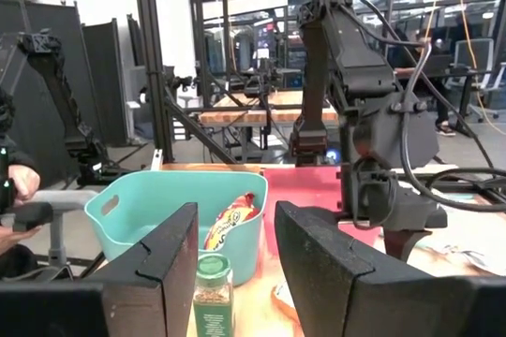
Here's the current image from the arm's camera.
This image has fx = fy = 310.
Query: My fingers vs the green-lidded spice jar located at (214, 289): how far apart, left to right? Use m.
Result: left by 0.01m
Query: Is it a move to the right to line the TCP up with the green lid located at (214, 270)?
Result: no
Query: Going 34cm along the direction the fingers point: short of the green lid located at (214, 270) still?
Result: no
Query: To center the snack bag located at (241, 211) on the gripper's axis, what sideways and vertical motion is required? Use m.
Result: right by 0.03m and down by 0.17m
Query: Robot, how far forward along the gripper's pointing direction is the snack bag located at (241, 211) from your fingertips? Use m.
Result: 0.32m
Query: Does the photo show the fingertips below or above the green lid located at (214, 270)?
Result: above
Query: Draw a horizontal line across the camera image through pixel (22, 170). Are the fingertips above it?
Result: no
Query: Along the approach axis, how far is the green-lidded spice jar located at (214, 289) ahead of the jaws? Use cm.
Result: 16cm
